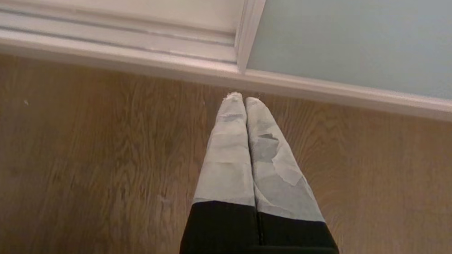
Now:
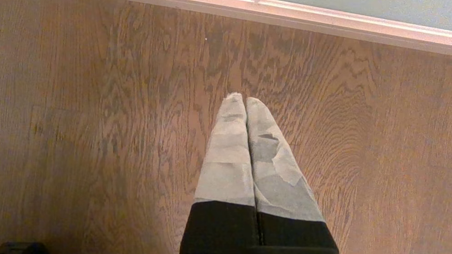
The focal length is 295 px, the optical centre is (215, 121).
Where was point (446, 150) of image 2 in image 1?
[417, 195]
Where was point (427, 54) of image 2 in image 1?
[385, 113]
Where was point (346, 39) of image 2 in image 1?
[317, 102]
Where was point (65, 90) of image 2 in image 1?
[84, 144]
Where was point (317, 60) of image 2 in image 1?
[296, 119]
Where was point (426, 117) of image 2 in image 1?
[394, 165]
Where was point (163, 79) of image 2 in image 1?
[168, 135]
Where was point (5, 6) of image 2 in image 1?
[44, 78]
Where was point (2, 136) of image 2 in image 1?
[24, 184]
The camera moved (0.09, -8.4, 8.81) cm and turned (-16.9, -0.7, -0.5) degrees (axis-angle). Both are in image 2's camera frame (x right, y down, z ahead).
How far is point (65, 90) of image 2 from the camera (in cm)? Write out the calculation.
Match in image 1: (84, 144)
Lens distortion: small
Corrected for the turn = (84, 144) rotated by (16.9, 0.7, 0.5) degrees = (86, 55)
Disparity in y = 55 - 90 = -35 px
Pixels from centre = 55 - 121 = -66 px
Depth = (focal length * move down - pixels from centre * move ahead) / disparity = (295 * (-8.4) - (-66) * 8.81) / (-35) = (-2478 - (-581.46)) / (-35) = -1896.54 / (-35) = 54.2 cm
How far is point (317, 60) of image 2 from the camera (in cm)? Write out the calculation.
Match in image 1: (296, 119)
Lens distortion: small
Corrected for the turn = (296, 119) rotated by (16.9, 0.7, 0.5) degrees = (304, 30)
Disparity in y = 30 - 60 = -30 px
Pixels from centre = 30 - 121 = -91 px
Depth = (focal length * move down - pixels from centre * move ahead) / disparity = (295 * (-8.4) - (-91) * 8.81) / (-30) = (-2478 - (-801.71)) / (-30) = -1676.29 / (-30) = 55.9 cm
